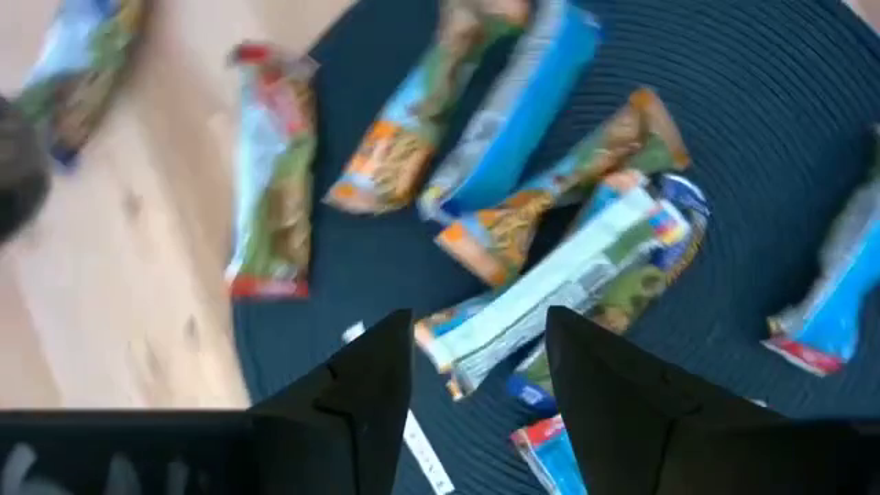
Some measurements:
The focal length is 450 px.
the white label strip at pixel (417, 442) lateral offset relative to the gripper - 2.3 centimeters left
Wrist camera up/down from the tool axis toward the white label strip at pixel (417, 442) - Down
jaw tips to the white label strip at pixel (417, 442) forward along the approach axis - 8.2 centimeters
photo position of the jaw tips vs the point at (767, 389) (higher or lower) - Higher
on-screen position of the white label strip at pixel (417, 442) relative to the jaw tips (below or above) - Below
